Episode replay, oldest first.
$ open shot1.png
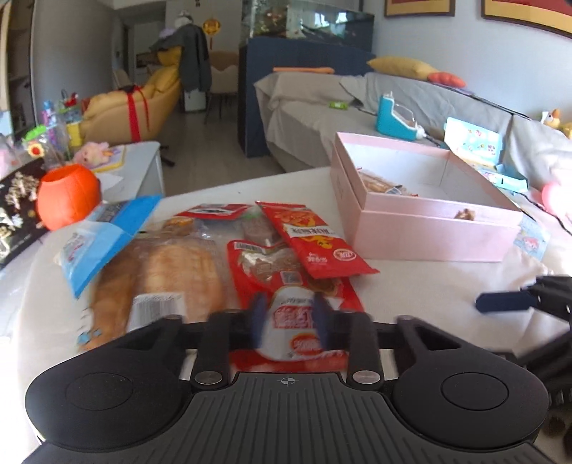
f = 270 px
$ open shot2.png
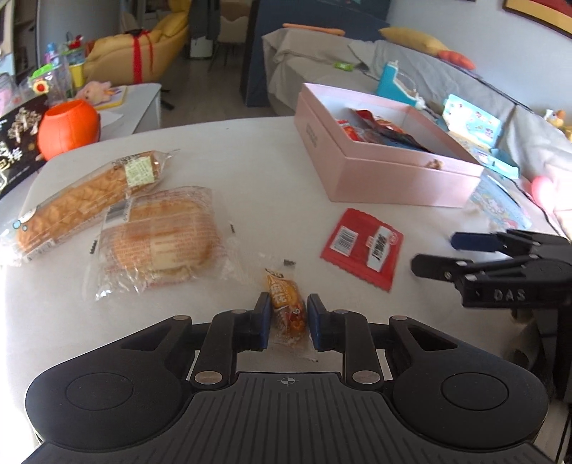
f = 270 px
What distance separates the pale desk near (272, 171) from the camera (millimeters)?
About 278mm from the camera.

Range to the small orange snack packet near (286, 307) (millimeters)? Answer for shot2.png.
About 138mm.

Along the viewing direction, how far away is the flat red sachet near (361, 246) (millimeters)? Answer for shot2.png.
It's about 214mm away.

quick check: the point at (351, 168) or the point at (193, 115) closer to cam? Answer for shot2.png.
Should be the point at (351, 168).

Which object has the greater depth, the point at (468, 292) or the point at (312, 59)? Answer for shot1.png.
I think the point at (312, 59).

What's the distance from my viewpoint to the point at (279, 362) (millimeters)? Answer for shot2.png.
Approximately 141mm.

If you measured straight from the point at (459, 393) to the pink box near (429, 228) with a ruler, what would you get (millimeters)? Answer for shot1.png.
approx 198mm

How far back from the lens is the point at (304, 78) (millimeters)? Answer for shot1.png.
The point at (304, 78) sits about 1460mm away.

